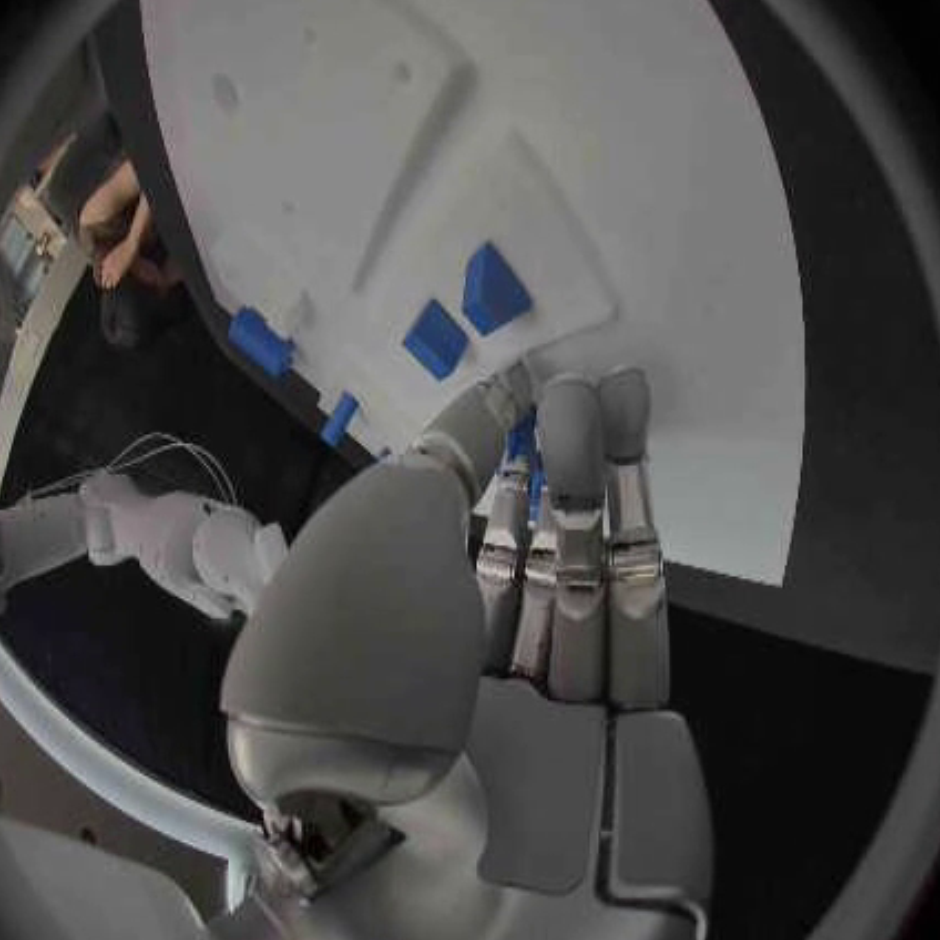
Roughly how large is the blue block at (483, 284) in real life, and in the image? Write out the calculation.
True size: about 2.0 cm
Opposite edges: (469, 262), (508, 321)
Size in pixels = sqrt((508 - 469)^2 + (321 - 262)^2) = 71 px
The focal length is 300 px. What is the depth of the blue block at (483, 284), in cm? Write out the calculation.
Depth = focal length * true size / size in pixels = 300 * 2.0 / 71 = 8.5 cm
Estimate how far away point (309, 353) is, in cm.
25.9
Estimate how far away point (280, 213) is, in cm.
10.8
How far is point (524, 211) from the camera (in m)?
0.068
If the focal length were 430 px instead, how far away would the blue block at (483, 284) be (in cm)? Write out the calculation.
Depth = focal length * true size / size in pixels = 430 * 2.0 / 71 = 12.1 cm
